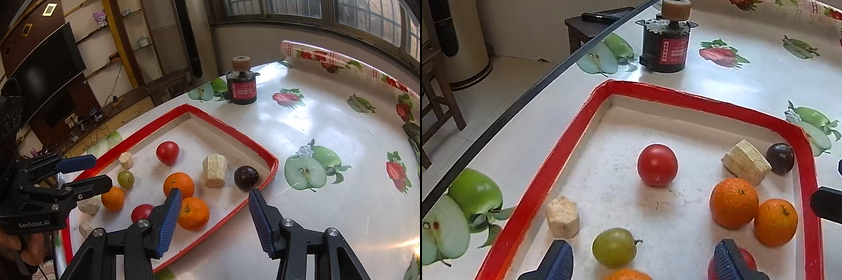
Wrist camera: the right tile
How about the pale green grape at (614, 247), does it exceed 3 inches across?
no
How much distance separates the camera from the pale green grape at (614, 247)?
~0.174 meters
